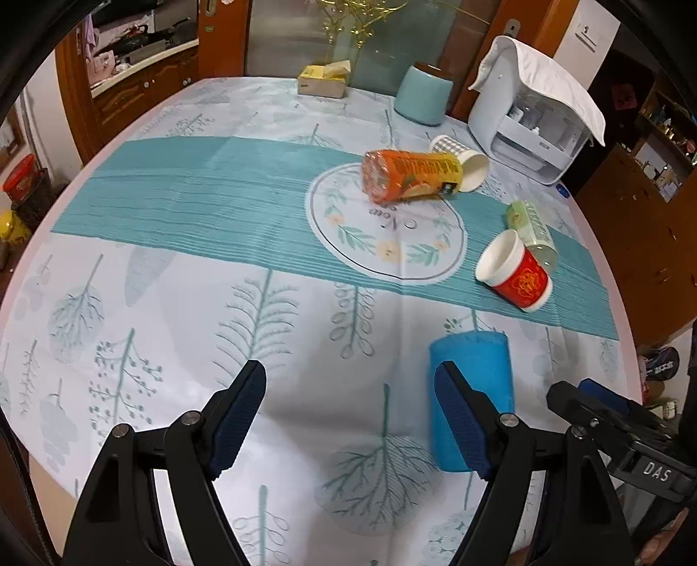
The point at (413, 325) and the point at (177, 106): which is further from the camera?
Options: the point at (177, 106) | the point at (413, 325)
the point at (177, 106)
What is the distance between the camera and the point at (565, 350)?
Options: 21.1 inches | 43.5 inches | 10.3 inches
10.3 inches
I'd like to know the distance between the point at (250, 504) and the point at (171, 374).
Options: 2.8 inches | 7.4 inches | 4.5 inches | 1.7 inches
4.5 inches
What depth does the camera see the point at (172, 308) at?
Options: 1.5 inches | 2.6 inches | 7.7 inches | 4.5 inches
7.7 inches
quick q: the point at (250, 504) farther from cam than the point at (171, 374)?
Options: No | Yes
No
How far is the point at (333, 497) from where the picture was taken?
Options: 9.2 inches | 6.0 inches
6.0 inches
how far away is the point at (172, 308) from the point at (565, 350)
Options: 17.6 inches | 33.2 inches | 62.5 inches
17.6 inches
